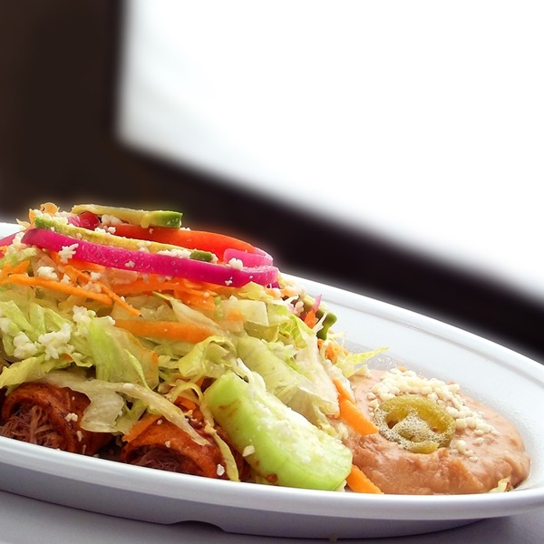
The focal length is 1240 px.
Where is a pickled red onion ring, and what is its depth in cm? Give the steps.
Location: (150, 261)
Edges: (21, 239), (275, 283)
Apparent size = √((275 − 21)² + (283 − 239)²) = 258 px
Real size ≈ 8.3 cm
Depth = focal length × real size / apparent size = 1240 × 8.3 / 258 = 39.9 cm
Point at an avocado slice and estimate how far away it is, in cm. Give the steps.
Location: (114, 239)
Edges: (34, 223), (216, 259)
Apparent size = √((216 − 34)² + (259 − 223)²) = 186 px
Real size ≈ 6.1 cm
Depth = focal length × real size / apparent size = 1240 × 6.1 / 186 = 40.7 cm
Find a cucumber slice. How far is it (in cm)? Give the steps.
Location: (277, 438)
Edges: (207, 389), (343, 485)
Apparent size = √((343 − 207)² + (485 − 389)²) = 166 px
Real size ≈ 4.9 cm
Depth = focal length × real size / apparent size = 1240 × 4.9 / 166 = 36.6 cm
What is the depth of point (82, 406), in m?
0.38
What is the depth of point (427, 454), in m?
0.39
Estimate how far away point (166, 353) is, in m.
0.40
